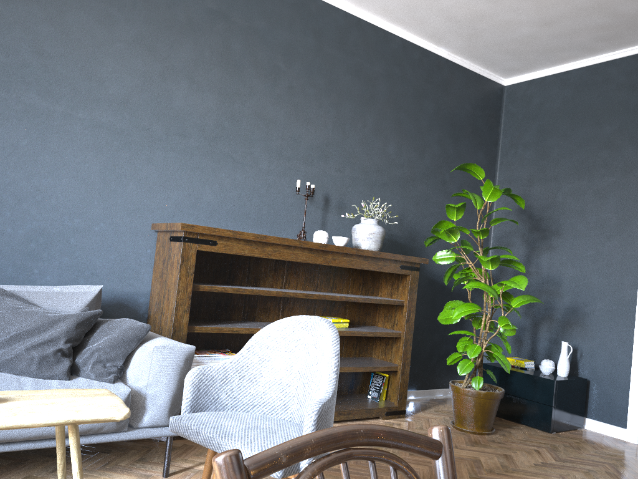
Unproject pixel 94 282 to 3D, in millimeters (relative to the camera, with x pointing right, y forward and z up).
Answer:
(-1272, 3129, -195)

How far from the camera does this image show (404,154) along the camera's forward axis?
4534mm

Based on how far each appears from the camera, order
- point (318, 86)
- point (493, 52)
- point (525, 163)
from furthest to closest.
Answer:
point (525, 163)
point (493, 52)
point (318, 86)

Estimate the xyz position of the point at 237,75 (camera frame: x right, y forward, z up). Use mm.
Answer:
(-533, 3621, 1134)

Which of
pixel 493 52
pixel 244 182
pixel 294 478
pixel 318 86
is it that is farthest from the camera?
pixel 493 52

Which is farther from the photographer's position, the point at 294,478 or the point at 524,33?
the point at 524,33

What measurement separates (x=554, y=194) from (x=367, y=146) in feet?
5.70

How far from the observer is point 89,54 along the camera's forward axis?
10.1 ft

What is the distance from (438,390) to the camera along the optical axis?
4.85 meters

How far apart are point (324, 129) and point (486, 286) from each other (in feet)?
5.28

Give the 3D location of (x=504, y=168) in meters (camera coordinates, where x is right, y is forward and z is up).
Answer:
(1.74, 5.19, 0.75)

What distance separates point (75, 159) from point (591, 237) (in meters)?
3.83

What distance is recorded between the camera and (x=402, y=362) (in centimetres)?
399

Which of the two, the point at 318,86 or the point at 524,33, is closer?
the point at 318,86

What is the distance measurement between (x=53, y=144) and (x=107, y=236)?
570 mm

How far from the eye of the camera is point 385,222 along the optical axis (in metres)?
4.01

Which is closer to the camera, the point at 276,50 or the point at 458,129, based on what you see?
the point at 276,50

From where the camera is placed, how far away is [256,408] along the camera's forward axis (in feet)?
7.19

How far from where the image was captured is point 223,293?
140 inches

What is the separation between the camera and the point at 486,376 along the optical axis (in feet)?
14.7

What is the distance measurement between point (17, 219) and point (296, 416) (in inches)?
73.4

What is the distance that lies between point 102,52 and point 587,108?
12.3 feet

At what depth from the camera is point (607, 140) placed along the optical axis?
175 inches
